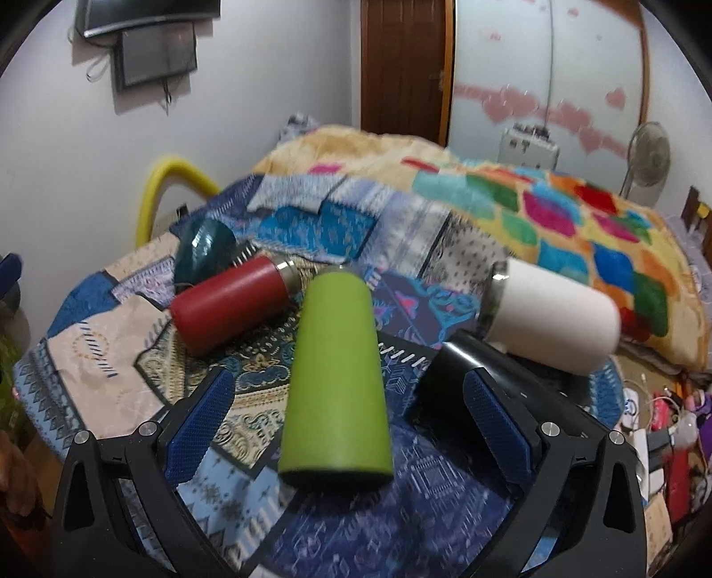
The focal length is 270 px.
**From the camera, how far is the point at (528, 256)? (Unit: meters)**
About 0.444m

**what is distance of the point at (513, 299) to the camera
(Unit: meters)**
About 0.188m

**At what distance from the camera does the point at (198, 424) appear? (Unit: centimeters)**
About 7.8cm

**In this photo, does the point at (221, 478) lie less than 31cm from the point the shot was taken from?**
Yes

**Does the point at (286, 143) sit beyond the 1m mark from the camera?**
No

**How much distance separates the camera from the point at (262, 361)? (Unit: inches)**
About 9.0in

